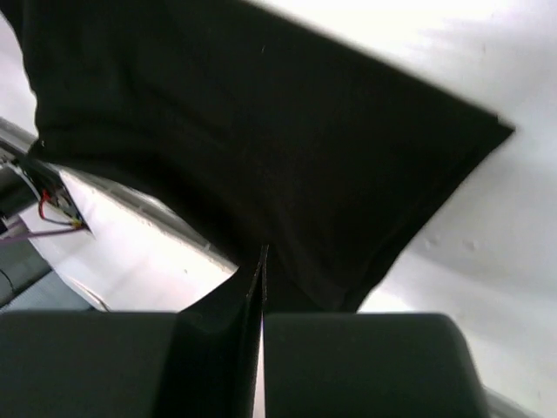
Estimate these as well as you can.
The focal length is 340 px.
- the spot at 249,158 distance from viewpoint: 0.195 meters.
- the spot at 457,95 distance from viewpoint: 0.123 meters.
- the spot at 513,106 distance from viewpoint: 0.115 meters.
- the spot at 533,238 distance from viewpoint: 0.140 meters.
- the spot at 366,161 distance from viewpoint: 0.153 meters.
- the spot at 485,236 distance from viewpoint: 0.152 meters.
